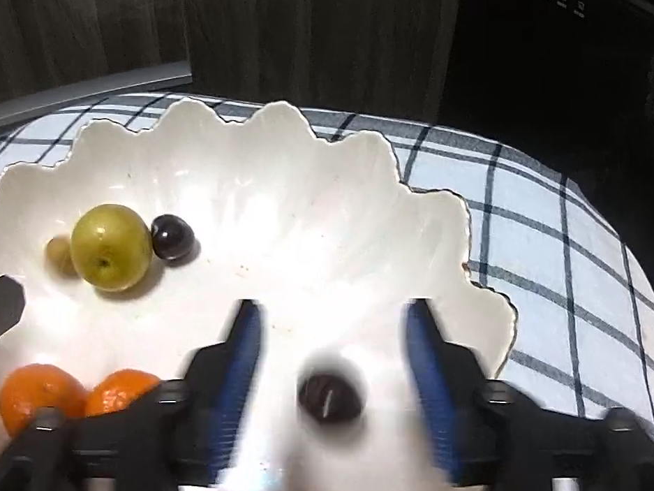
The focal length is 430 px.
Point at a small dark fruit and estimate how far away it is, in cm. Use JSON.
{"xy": [173, 238], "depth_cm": 23.4}
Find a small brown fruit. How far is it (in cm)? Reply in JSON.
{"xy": [58, 253], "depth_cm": 21.9}
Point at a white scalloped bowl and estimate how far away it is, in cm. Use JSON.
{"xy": [327, 160], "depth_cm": 24.8}
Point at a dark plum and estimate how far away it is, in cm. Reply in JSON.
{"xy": [330, 399], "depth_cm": 18.2}
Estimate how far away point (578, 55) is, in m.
0.409
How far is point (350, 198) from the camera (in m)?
0.240
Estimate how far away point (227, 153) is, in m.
0.262
